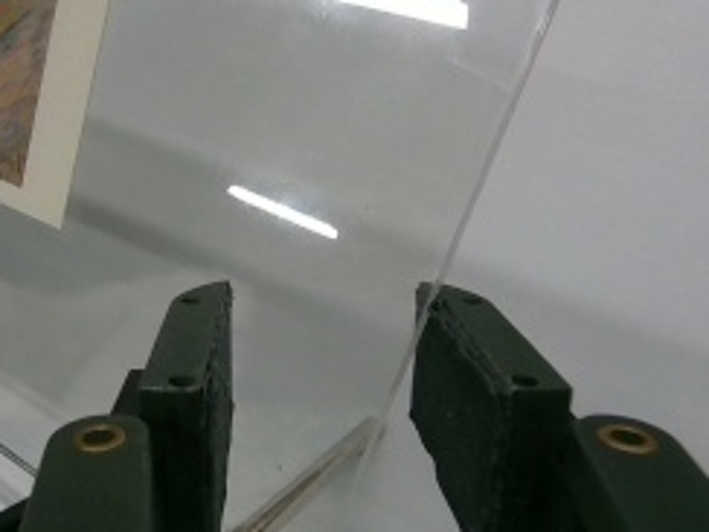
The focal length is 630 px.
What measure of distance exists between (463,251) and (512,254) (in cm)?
1.6

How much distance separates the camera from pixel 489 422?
0.081 metres

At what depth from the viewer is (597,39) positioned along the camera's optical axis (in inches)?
11.78

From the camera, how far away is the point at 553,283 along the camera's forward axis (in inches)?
8.10

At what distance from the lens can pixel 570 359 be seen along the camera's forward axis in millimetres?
187

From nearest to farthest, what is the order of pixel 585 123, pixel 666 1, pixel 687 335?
pixel 687 335, pixel 585 123, pixel 666 1

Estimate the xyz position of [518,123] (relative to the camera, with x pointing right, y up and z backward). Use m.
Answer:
(0.062, 0.055, -0.258)

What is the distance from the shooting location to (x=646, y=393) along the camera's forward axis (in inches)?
7.15

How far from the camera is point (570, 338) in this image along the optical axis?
0.630 ft

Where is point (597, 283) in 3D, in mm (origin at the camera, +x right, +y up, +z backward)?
(74, -6, -206)

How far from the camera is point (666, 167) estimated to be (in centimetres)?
24.4

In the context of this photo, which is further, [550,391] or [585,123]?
[585,123]

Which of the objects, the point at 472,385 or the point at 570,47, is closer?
the point at 472,385

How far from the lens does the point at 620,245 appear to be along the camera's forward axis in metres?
0.217

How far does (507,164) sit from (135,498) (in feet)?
0.679

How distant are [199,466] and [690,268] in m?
0.184

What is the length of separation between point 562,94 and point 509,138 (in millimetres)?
38

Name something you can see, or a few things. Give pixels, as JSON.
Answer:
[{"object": "pin", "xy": [297, 501]}]
